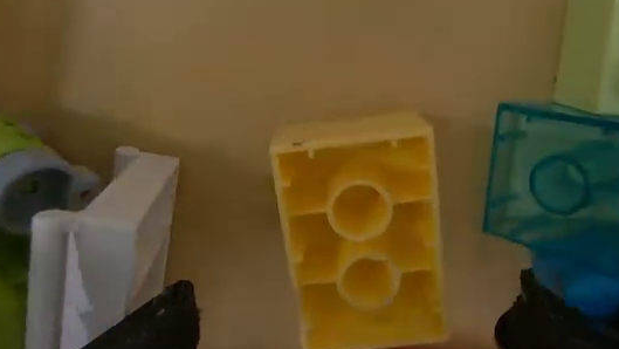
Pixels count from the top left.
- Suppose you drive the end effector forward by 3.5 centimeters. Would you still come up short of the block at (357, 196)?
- No.
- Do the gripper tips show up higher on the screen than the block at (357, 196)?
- No.
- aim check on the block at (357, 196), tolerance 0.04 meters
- Yes.
